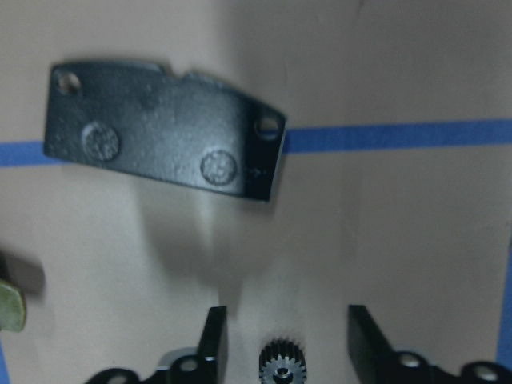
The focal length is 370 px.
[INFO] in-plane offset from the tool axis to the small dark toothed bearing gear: Left by 2 mm / down by 17 mm.
